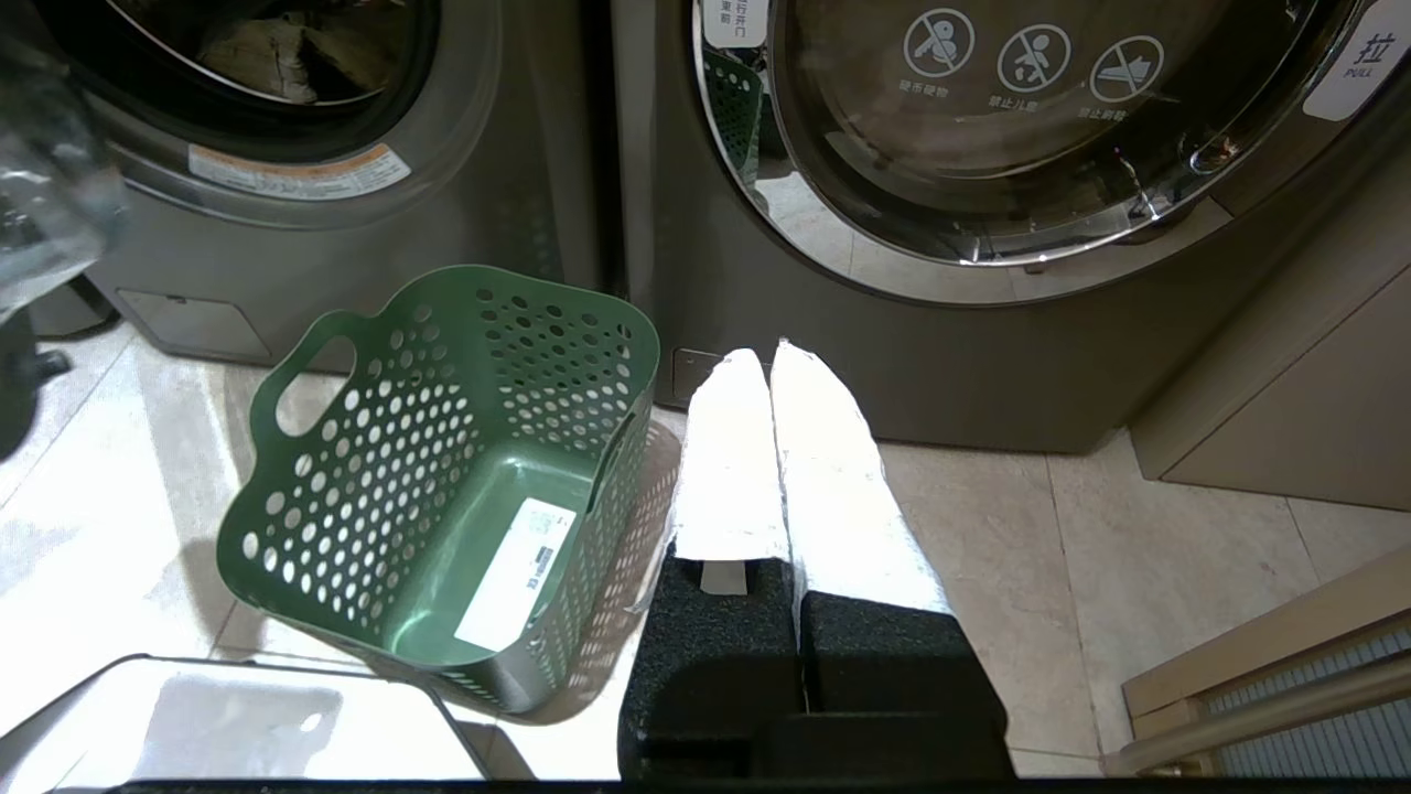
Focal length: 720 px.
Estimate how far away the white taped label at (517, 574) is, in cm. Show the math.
Real span ≈ 19.1 cm
Endpoints: (480, 647), (553, 505)
Span in pixels = √((553 - 480)² + (647 - 505)²) = 160 px
Depth = focal length · real span / span in pixels = 720 · 19.1 / 160 = 86.0 cm
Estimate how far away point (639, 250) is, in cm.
79.8
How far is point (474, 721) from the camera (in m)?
0.775
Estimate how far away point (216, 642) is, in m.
0.837
